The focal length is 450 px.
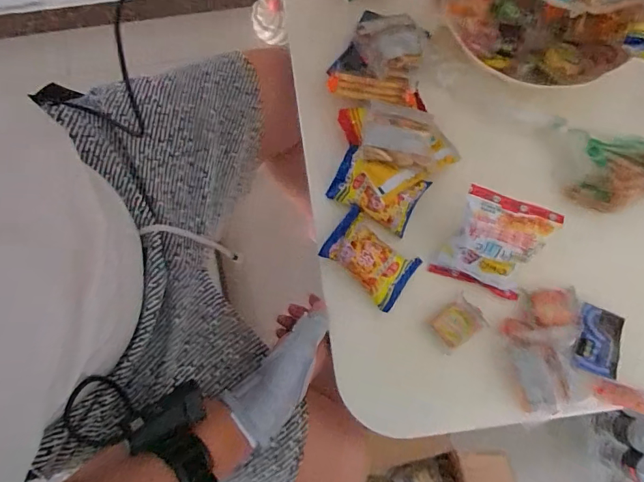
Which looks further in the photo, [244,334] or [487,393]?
[244,334]

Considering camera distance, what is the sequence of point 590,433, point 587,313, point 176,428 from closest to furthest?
point 176,428, point 587,313, point 590,433

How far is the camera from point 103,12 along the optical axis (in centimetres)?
109.9

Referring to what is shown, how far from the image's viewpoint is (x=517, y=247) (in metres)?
0.463

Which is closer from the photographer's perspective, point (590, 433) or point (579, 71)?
point (579, 71)

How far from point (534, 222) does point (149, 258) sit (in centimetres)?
40.6

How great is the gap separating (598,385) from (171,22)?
1170mm

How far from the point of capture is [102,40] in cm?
117.4

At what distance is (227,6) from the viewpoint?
3.695ft

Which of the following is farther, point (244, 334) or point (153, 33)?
point (153, 33)

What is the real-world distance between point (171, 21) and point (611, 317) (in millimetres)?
1138

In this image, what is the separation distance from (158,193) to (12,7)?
0.918 meters

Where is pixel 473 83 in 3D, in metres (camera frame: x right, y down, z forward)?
(0.184, -0.191, 0.541)

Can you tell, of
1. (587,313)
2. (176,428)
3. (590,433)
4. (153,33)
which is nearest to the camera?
(176,428)

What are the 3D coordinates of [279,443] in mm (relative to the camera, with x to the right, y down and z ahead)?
(-47, 228, 501)

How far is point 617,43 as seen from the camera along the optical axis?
1.621 feet

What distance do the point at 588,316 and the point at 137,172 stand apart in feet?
1.749

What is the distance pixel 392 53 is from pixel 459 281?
0.273 m

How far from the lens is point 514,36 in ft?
1.799

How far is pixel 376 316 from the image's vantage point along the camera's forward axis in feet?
1.675

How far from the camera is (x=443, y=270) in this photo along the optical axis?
0.516m

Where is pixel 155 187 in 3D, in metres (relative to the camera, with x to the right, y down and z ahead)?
(-0.194, -0.062, 0.518)

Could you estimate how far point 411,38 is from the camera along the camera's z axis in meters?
0.512
